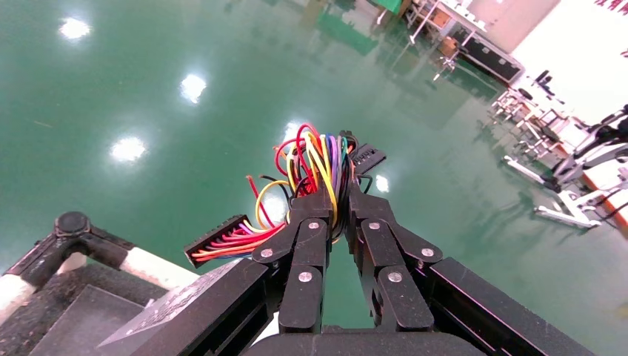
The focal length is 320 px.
Input: I'm wondering how far the surface at 164,129 is from the surface at 94,171. [m] Digits only.
Output: 0.46
Input: What's the as-the-crow-flies distance from the surface at 35,328 to the surface at 117,246, in m? Digits only.
Output: 0.11
Input: What's the camera's distance to the surface at 35,328, in m? Digits only.
Output: 0.33
Input: Who's closer to the camera, the surface at 164,129 or the surface at 153,220?
Output: surface at 153,220
Input: What's the depth of the surface at 117,246 in this frame, in m? Digits only.
Output: 0.36
Input: Estimate the distance that separates the surface at 92,137 and the surface at 95,212. [m] Digits only.
Output: 0.44
